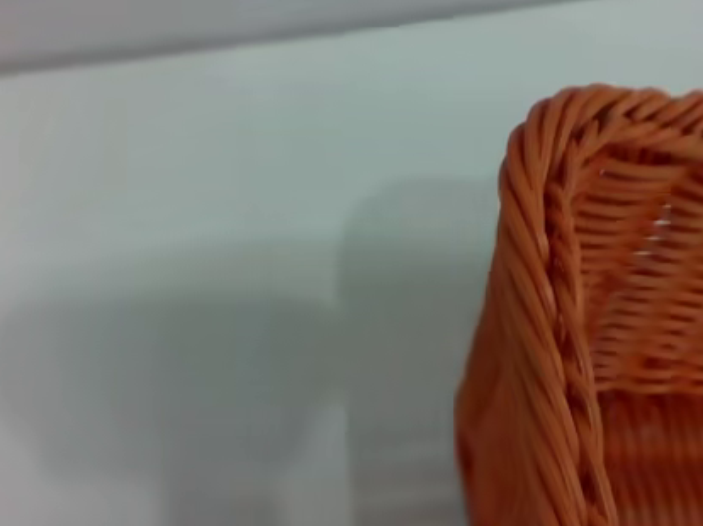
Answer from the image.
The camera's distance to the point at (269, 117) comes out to 41 centimetres.
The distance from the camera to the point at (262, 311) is 38 centimetres.
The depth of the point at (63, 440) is 35 centimetres.
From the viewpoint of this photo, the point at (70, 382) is 36 centimetres away.
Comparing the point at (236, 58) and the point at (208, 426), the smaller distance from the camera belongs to the point at (208, 426).
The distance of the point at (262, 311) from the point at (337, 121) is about 9 centimetres.
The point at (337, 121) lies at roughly 41 centimetres from the camera.
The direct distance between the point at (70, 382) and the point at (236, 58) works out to 15 centimetres.
